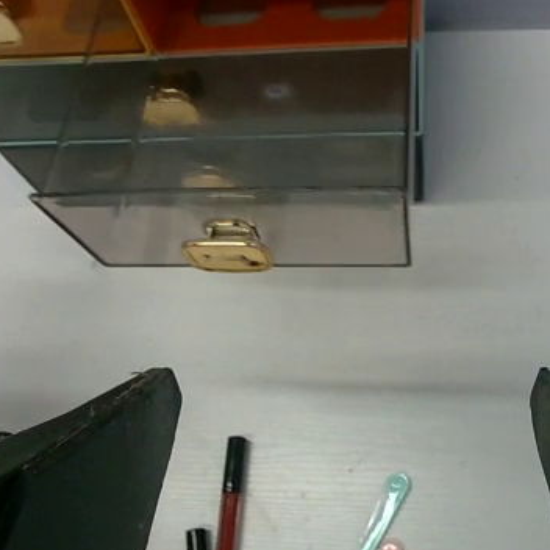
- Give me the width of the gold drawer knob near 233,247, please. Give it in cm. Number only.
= 3.5
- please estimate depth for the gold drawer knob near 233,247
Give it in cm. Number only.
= 26.3
